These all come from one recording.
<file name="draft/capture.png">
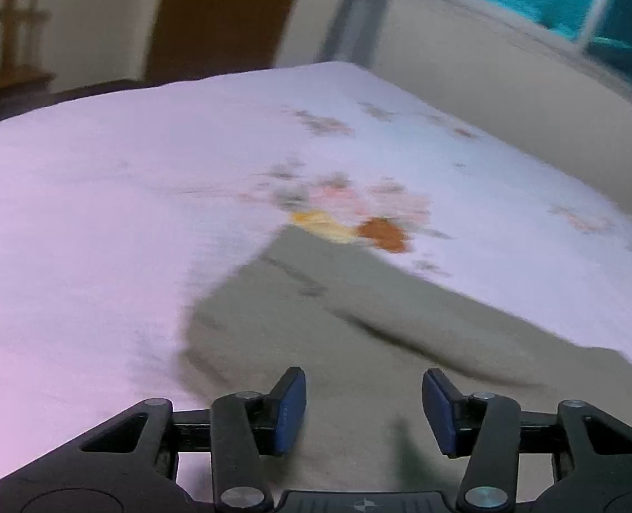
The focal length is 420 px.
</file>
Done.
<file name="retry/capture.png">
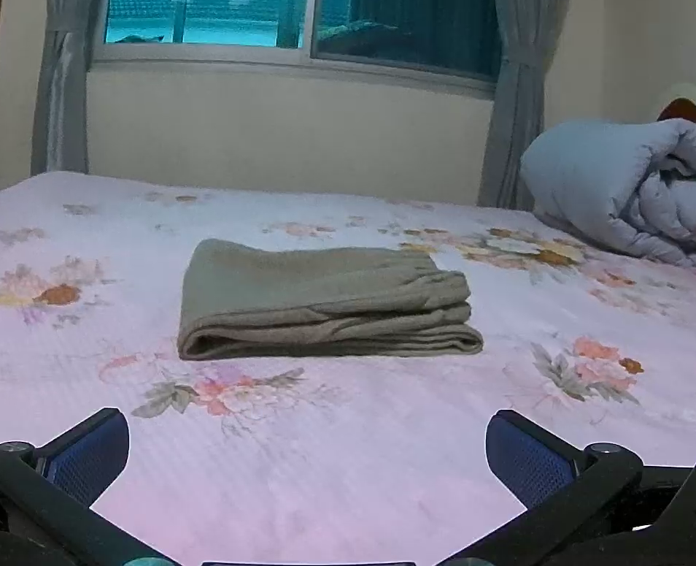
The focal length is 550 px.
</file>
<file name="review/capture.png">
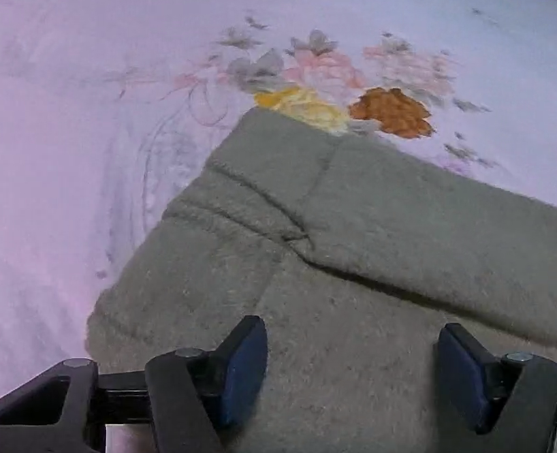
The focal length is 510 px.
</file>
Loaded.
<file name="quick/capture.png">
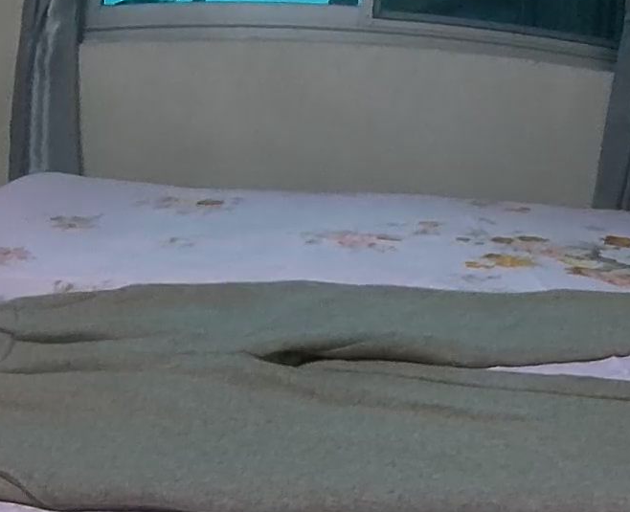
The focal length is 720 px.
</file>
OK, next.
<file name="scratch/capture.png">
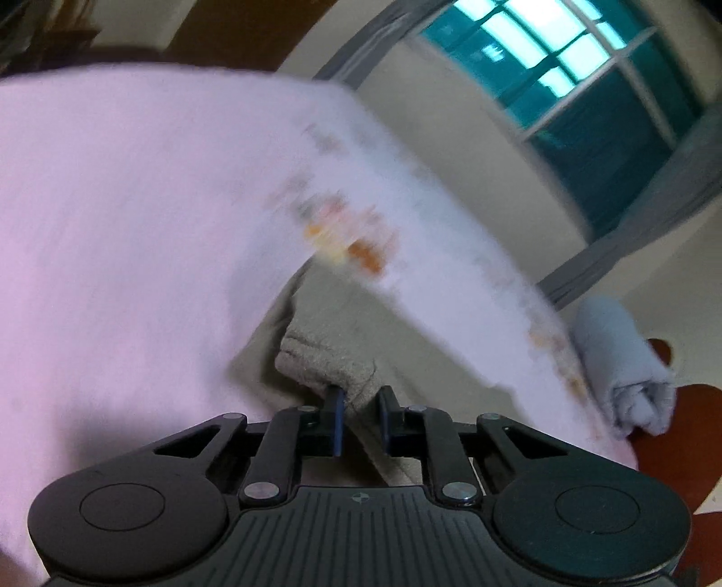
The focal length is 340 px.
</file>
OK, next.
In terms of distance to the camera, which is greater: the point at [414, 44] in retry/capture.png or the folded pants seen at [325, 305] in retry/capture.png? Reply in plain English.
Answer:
Looks like the point at [414, 44] in retry/capture.png.
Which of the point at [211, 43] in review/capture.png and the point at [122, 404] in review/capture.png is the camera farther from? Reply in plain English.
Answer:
Probably the point at [211, 43] in review/capture.png.
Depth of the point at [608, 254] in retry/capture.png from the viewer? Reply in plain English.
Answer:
Looks like 1.187 m.
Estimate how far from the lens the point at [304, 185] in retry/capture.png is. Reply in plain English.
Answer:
About 2.033 m.
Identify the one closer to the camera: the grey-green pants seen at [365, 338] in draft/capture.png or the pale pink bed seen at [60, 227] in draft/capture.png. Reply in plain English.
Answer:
The grey-green pants, by the look of it.
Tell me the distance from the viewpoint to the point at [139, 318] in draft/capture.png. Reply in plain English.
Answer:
The camera is 0.229 m from the point at [139, 318] in draft/capture.png.
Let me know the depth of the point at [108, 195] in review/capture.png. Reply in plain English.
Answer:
0.221 m, roughly.
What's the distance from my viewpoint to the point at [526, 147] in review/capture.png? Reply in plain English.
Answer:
It's about 0.343 m away.
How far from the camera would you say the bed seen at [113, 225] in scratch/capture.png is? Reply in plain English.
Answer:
Close to 0.169 m.
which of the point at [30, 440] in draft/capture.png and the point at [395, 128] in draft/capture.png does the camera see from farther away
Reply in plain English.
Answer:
The point at [395, 128] in draft/capture.png, I'd say.
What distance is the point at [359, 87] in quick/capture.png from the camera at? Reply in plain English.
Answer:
Close to 2.051 m.
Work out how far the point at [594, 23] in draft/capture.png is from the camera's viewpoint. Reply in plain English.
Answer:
It's roughly 1.302 m from the lens.
